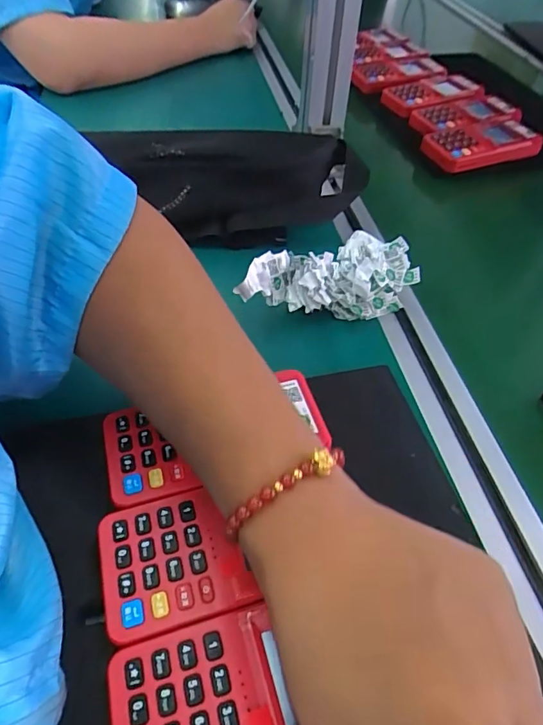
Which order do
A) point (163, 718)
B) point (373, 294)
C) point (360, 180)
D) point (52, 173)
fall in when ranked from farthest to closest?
1. point (360, 180)
2. point (373, 294)
3. point (52, 173)
4. point (163, 718)

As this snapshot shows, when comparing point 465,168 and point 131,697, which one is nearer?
point 131,697

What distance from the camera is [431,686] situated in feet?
0.46

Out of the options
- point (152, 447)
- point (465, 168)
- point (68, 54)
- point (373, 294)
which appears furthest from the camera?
point (68, 54)

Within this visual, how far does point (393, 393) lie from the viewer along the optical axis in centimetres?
33.0

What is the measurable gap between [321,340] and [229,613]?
0.23 m

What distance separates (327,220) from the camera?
1.420ft

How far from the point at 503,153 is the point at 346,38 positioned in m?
0.21

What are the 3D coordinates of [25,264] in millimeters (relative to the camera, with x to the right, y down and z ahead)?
(-103, -41, 205)

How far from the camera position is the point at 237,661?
205 mm

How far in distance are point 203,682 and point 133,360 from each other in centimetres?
13.6

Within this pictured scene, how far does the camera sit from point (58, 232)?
220 mm

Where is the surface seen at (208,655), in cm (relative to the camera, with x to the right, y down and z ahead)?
(-2.6, 12.3, 20.6)

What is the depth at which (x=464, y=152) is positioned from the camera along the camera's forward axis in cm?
51.1

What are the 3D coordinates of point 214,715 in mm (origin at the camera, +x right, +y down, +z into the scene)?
(-22, 139, 193)

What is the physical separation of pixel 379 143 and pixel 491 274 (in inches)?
13.54

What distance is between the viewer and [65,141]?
0.21 m

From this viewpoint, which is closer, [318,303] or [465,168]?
[318,303]

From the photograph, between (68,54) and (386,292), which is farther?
(68,54)

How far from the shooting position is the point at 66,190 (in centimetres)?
21.7

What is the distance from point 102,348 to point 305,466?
11.0 cm

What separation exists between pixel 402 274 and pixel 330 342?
7.5 cm

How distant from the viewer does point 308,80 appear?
509 millimetres
